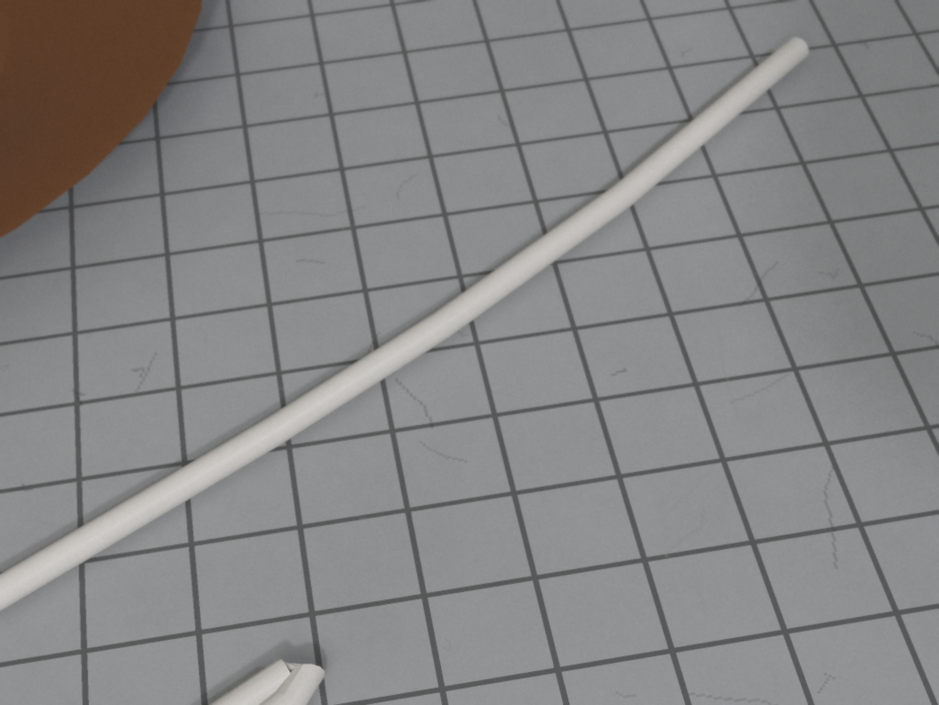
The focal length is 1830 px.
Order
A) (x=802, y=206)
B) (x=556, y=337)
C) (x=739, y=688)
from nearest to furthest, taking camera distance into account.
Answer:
(x=739, y=688), (x=556, y=337), (x=802, y=206)

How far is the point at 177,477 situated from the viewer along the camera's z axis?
310 millimetres

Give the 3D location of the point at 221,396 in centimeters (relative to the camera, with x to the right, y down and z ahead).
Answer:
(-4.5, 0.8, 33.1)

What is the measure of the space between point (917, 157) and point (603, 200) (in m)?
0.067

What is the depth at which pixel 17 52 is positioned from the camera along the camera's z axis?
0.398 m

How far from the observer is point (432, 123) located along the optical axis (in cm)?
38.4

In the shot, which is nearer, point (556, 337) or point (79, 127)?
point (556, 337)

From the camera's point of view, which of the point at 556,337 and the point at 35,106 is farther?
the point at 35,106

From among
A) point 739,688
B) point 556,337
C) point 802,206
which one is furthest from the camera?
point 802,206

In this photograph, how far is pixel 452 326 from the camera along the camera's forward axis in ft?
1.101

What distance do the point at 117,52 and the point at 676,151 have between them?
0.387 feet

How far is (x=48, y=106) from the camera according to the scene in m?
0.374

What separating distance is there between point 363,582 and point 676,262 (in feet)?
0.309

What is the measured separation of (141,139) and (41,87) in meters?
0.023

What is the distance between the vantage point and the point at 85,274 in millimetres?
355

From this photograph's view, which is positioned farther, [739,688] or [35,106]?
[35,106]

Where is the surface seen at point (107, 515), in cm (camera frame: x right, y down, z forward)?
(-6.0, 2.7, 30.5)

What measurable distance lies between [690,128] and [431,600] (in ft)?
0.407

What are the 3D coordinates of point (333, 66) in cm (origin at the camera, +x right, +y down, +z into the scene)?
(-3.0, -6.2, 39.9)

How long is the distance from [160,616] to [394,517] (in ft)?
0.139

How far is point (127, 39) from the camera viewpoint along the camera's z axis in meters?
0.384

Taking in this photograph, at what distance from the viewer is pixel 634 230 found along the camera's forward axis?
1.173 feet

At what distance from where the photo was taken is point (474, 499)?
31.1 centimetres
